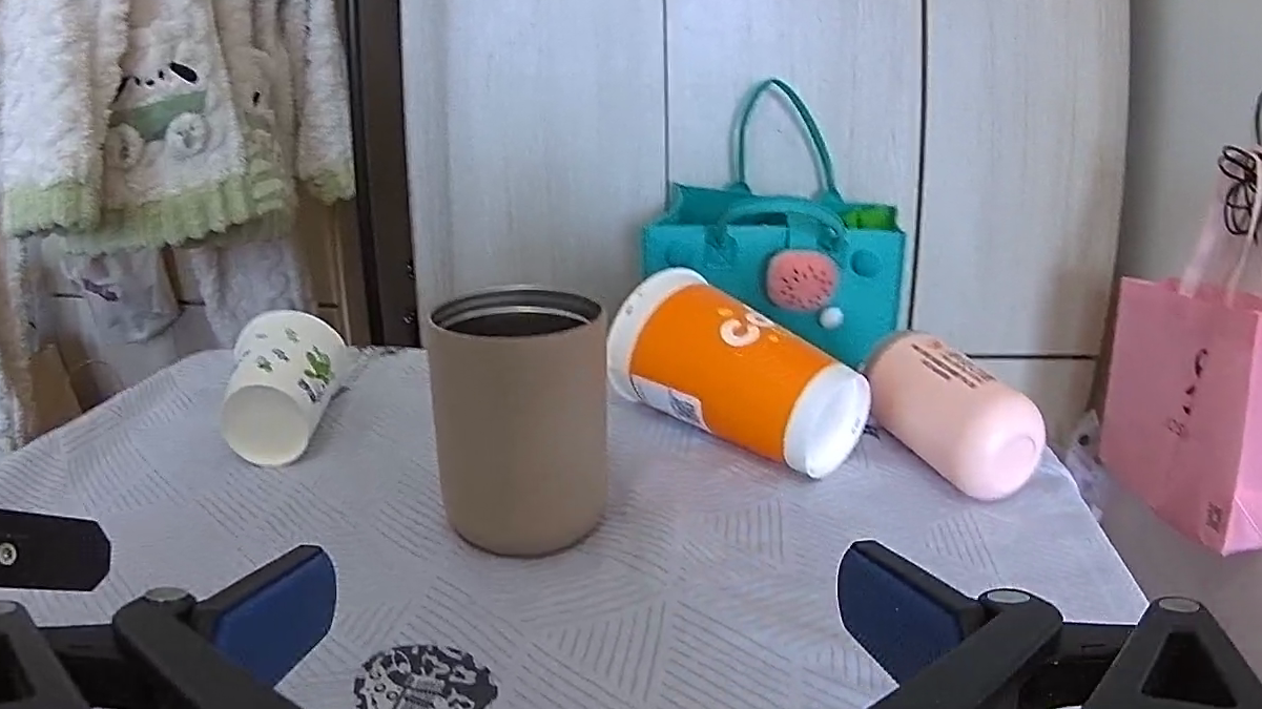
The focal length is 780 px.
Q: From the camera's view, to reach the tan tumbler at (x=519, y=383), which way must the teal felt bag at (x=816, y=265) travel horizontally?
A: left
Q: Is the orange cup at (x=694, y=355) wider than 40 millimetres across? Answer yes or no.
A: yes
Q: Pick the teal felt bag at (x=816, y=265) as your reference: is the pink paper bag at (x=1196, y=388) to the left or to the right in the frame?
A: right
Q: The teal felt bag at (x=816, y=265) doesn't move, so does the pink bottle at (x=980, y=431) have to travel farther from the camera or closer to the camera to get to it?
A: farther
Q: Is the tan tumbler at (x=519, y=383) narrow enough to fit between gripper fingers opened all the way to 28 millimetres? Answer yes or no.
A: no
